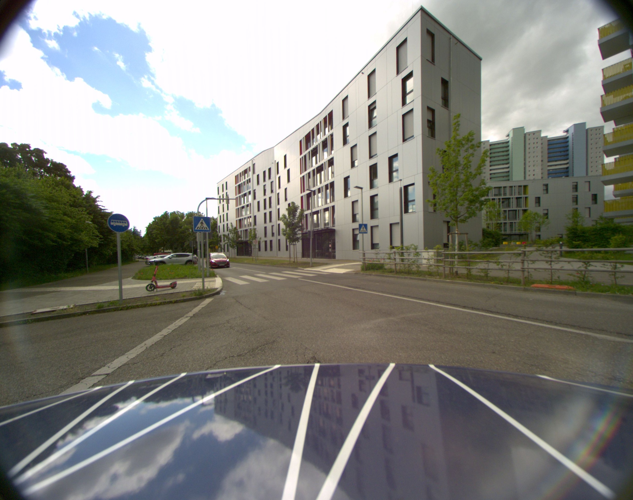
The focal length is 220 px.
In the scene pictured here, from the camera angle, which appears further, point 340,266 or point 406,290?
point 340,266

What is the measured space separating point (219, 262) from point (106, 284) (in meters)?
10.5

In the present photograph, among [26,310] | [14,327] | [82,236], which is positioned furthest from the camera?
[82,236]

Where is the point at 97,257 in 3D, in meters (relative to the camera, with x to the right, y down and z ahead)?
(-24.82, 0.57, 24.99)

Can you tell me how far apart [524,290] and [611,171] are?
2152 centimetres

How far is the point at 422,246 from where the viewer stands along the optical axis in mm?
16278

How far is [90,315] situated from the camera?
638 centimetres

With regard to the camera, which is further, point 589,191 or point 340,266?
point 589,191

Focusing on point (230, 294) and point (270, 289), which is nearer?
point (230, 294)

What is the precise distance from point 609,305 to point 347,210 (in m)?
19.5

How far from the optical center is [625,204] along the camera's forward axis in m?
18.1

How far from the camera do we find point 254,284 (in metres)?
11.1

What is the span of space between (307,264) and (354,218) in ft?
22.6

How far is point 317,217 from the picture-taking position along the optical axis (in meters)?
31.7

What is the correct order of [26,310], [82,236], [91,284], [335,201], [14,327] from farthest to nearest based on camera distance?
1. [335,201]
2. [82,236]
3. [91,284]
4. [26,310]
5. [14,327]

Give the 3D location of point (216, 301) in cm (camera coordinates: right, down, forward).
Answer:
(-358, 173, 783)

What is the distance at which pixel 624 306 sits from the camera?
537 centimetres

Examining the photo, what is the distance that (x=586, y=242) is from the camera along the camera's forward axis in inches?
578

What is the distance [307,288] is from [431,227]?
11874 mm

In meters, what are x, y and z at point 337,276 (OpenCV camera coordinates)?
(1.18, 1.39, 13.21)

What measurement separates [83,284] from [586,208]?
80864 mm

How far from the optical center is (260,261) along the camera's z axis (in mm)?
31267

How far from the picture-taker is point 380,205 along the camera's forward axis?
19.7m
